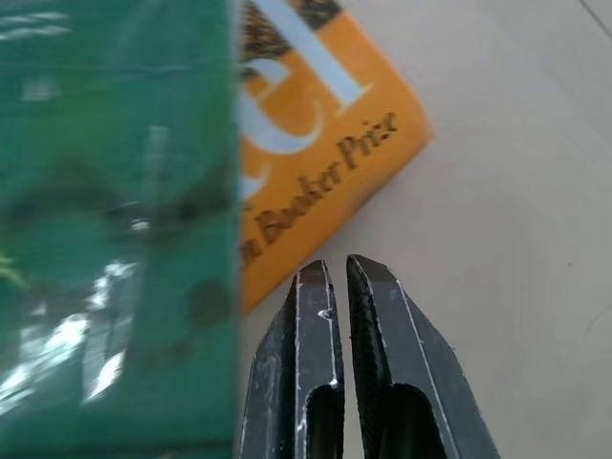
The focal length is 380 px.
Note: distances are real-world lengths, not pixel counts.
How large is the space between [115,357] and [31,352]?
0.71 inches

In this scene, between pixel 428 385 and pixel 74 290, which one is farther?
pixel 74 290

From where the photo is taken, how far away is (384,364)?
0.201 feet

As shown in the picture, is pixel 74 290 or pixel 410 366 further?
pixel 74 290

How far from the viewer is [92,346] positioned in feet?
0.267

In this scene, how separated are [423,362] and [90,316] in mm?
71

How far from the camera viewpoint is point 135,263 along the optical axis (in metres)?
0.088

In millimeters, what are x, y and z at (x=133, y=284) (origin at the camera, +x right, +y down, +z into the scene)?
(-39, 13, 86)

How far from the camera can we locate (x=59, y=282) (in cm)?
8.6

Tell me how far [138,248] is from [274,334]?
0.041 meters

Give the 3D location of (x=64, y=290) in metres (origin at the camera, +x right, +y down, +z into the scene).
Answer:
(-0.054, 0.014, 0.085)

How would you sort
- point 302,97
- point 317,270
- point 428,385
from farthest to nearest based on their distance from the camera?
1. point 302,97
2. point 317,270
3. point 428,385

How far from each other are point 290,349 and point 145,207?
51mm

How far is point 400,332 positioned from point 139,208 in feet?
0.216

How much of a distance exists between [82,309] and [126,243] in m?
0.017

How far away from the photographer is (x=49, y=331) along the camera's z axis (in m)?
0.081

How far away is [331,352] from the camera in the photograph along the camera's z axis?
0.215 ft

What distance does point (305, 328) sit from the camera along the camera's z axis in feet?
0.223

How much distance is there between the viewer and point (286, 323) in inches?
2.84

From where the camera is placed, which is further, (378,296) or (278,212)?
(278,212)

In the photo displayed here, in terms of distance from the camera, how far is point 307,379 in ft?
0.199

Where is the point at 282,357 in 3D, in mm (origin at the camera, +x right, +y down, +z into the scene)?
(-3, 22, 65)

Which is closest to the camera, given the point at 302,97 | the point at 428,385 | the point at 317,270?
the point at 428,385
